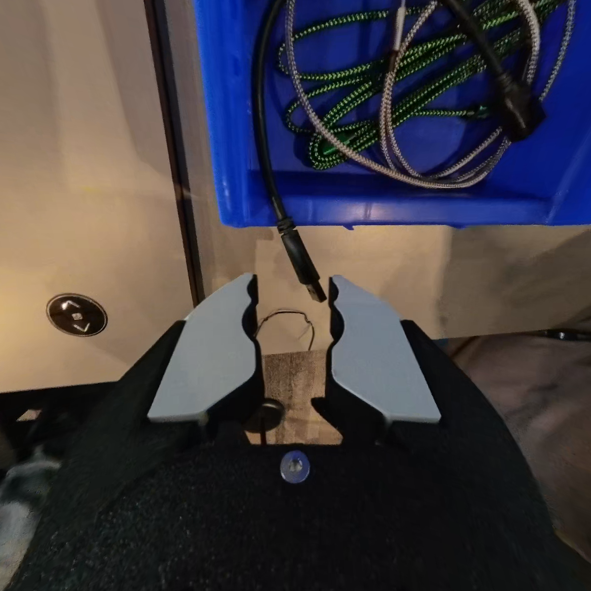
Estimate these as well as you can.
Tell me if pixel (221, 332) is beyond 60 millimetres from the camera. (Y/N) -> Y.
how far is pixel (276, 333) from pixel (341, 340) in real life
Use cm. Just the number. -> 14.8
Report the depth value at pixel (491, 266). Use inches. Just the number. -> 9.4
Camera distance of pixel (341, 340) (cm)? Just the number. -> 8.3
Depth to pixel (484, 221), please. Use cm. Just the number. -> 15.4
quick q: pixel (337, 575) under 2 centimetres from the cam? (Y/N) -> N.
